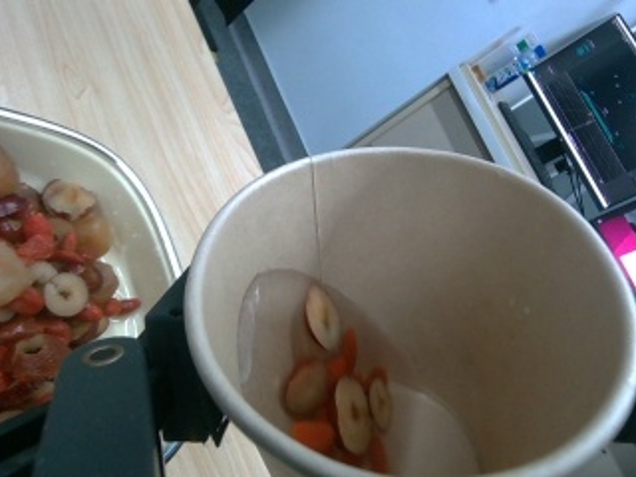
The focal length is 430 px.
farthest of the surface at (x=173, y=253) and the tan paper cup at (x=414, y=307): The surface at (x=173, y=253)
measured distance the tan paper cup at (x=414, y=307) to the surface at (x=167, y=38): 18.3 inches
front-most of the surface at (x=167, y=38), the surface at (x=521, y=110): The surface at (x=167, y=38)
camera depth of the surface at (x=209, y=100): 19.0 inches
